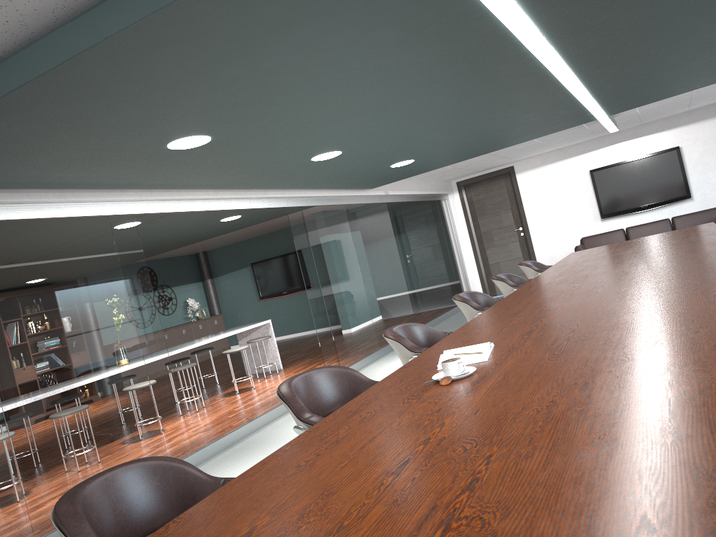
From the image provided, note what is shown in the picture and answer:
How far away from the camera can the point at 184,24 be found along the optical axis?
6.66ft

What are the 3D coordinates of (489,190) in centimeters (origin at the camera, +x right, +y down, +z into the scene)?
(228, -136, 1079)

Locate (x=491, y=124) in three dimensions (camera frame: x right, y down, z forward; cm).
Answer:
(115, -124, 534)

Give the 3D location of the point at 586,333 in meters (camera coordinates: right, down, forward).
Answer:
(0.81, 0.23, 2.19)

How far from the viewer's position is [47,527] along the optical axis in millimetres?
3453

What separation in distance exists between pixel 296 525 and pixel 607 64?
12.9 feet

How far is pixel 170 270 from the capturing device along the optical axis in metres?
12.8

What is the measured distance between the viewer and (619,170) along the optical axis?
9.68 metres

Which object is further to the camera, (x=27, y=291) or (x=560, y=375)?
(x=27, y=291)

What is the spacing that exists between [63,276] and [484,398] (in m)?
3.13

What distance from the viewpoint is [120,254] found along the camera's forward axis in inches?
170

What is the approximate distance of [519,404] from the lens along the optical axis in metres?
1.52

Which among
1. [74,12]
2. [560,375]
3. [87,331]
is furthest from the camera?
[87,331]

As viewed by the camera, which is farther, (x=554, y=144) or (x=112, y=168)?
(x=554, y=144)

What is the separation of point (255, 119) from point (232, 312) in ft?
34.6

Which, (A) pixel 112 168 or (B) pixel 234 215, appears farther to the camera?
(B) pixel 234 215

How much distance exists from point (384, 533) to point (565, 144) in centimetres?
955

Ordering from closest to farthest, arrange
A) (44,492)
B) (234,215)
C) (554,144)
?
(44,492) → (234,215) → (554,144)

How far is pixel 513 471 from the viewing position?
3.64 feet

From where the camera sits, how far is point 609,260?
4.77 meters

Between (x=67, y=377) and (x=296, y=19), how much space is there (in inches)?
105

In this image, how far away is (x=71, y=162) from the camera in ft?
10.9

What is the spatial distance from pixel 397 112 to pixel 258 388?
171 inches
